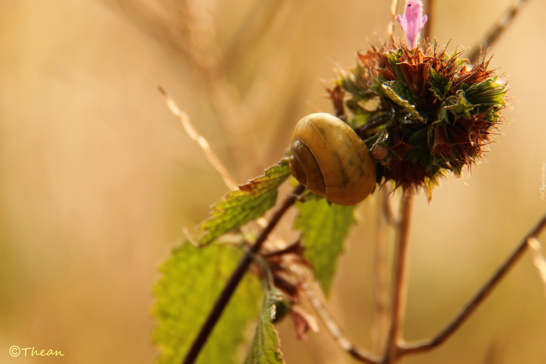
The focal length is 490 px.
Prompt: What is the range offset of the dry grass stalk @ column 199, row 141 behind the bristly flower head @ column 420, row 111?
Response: 0.023 meters farther.

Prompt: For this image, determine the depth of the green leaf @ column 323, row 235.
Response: Around 0.111 meters.

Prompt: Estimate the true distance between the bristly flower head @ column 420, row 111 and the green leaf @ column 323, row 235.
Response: Roughly 0.041 meters in a straight line.

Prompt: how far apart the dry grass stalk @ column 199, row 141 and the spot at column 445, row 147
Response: roughly 0.050 meters

